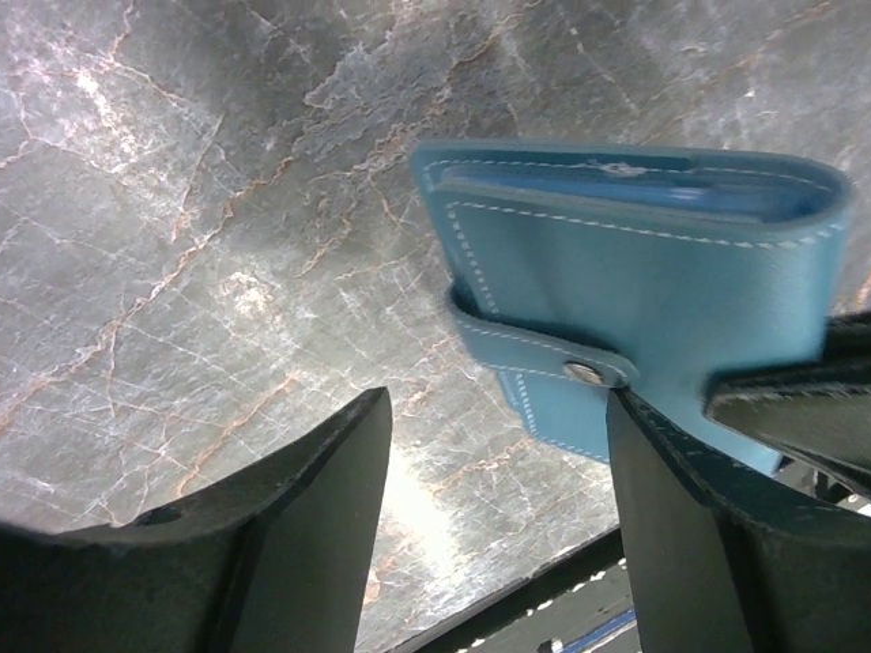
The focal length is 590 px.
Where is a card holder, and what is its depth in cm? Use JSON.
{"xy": [643, 257], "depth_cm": 10.1}
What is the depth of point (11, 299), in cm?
14.9
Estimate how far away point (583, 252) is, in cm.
10.6
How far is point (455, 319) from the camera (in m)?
0.133
